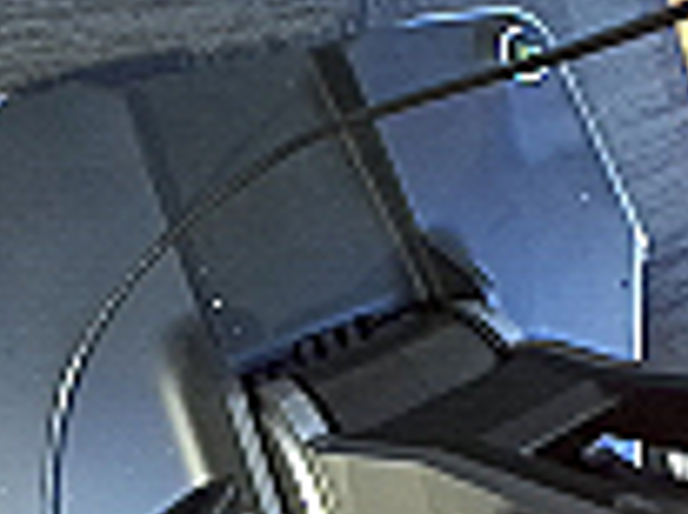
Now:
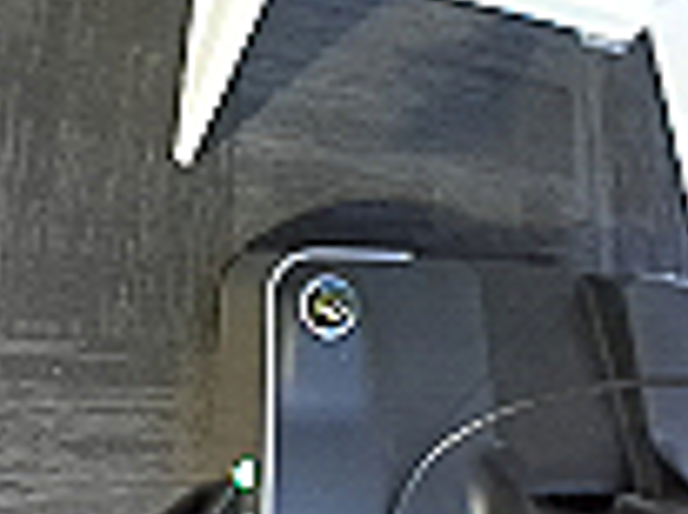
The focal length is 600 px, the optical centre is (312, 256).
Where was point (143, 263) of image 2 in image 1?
out of view
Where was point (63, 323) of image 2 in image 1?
out of view
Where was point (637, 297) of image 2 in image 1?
[365, 55]
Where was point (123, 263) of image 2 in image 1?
out of view
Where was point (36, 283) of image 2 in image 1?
out of view
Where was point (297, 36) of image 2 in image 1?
out of view
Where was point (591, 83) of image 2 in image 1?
out of view
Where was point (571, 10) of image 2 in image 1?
out of view
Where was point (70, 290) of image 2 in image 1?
out of view
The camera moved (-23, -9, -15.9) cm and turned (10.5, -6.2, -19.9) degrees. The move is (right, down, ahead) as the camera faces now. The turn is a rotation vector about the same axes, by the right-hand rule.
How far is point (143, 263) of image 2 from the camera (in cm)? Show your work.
In image 1: out of view, so can't triangulate
Depth ≈ 74.6 cm
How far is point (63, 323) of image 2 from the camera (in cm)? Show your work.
In image 1: out of view, so can't triangulate
Depth ≈ 70.4 cm
